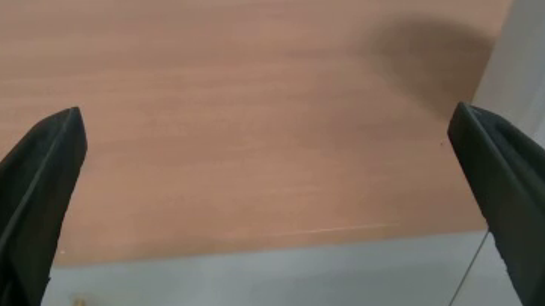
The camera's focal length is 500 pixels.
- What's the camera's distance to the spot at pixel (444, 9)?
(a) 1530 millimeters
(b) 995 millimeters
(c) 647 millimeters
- c
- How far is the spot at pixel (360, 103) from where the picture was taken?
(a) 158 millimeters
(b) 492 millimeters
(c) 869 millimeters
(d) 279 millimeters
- b
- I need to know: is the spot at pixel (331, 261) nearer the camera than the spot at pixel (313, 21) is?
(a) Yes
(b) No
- a
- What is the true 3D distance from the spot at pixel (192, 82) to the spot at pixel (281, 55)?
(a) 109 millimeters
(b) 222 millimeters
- a
